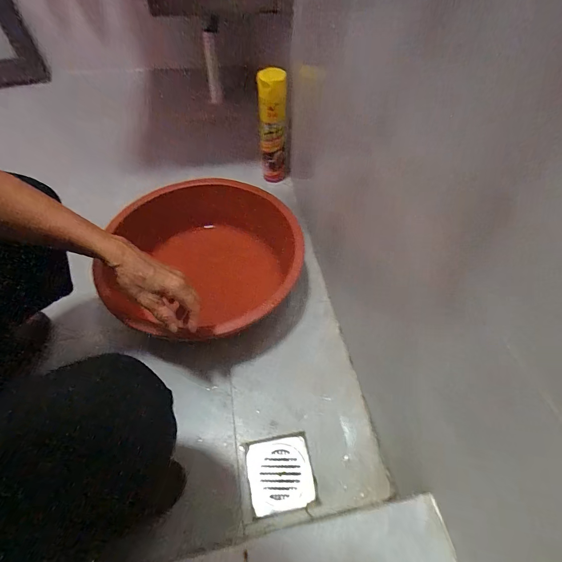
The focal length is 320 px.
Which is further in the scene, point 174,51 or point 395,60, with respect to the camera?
point 174,51

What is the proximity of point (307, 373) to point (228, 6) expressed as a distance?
0.83 meters

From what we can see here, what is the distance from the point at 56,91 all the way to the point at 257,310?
4.374 feet

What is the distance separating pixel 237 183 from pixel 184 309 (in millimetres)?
390

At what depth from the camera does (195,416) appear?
1.819 ft

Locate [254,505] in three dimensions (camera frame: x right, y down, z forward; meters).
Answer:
(-0.039, 0.342, 0.493)

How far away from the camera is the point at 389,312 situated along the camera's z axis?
1.08 m

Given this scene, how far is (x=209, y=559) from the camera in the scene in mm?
354

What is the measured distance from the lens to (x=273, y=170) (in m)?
0.90

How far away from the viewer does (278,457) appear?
0.53 metres

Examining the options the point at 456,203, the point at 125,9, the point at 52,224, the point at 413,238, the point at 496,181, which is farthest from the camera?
the point at 125,9

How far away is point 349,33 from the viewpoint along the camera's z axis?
0.48 meters

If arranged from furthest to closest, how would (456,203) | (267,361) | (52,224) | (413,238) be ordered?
1. (413,238)
2. (456,203)
3. (267,361)
4. (52,224)

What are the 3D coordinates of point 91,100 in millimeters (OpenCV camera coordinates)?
(-744, -710, 1260)

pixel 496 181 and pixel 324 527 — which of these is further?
pixel 496 181

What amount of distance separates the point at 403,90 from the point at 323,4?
193 millimetres

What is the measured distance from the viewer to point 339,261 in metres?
1.07

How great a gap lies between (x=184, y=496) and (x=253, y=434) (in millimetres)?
130

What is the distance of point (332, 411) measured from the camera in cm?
55.7

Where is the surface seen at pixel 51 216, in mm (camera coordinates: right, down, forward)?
(-249, -71, 352)

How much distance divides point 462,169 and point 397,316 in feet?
1.73

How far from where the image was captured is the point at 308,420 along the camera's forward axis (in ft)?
1.82

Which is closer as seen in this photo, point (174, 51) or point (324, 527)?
point (324, 527)
